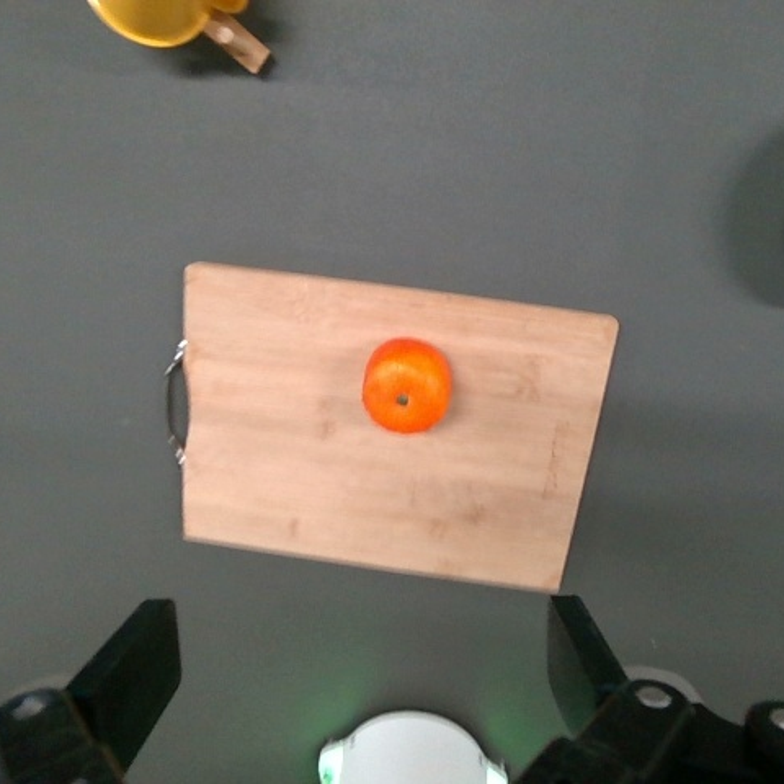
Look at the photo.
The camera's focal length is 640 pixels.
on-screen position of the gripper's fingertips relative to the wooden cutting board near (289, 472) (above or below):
Below.
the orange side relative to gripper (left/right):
Right.
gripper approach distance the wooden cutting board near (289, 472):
36.4 centimetres.
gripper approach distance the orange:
28.2 centimetres.
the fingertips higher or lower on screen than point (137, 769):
Higher.
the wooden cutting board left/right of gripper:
Left.
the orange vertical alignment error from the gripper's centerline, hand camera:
5.7 centimetres up.
